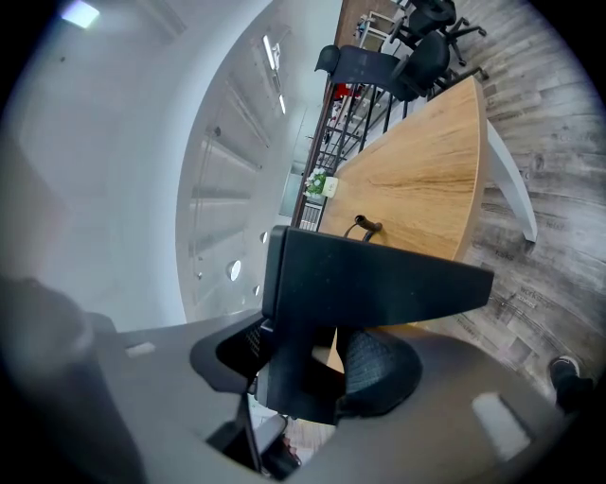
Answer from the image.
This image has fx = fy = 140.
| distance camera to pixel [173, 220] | 123 centimetres |
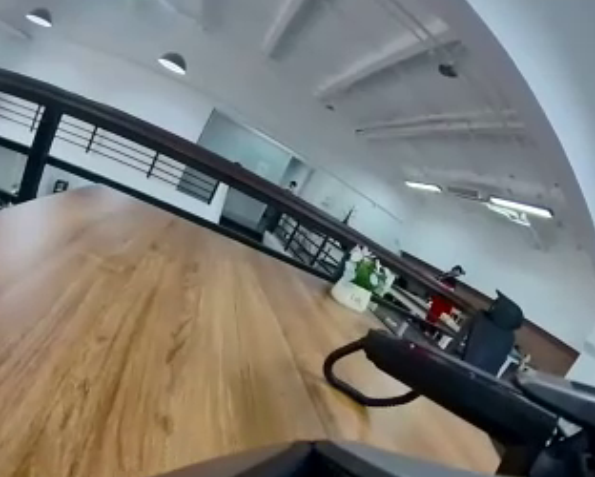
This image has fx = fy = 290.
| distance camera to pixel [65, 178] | 464 centimetres |
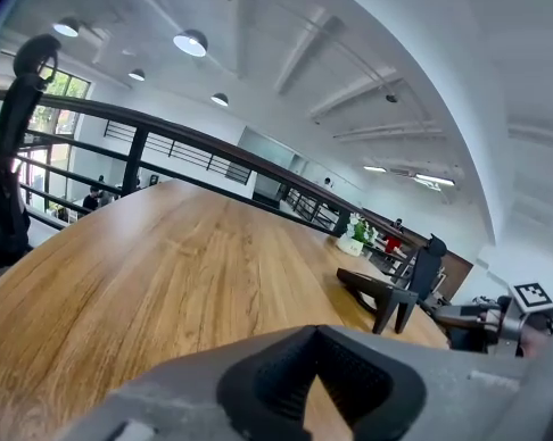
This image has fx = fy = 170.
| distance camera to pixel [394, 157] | 447 centimetres |
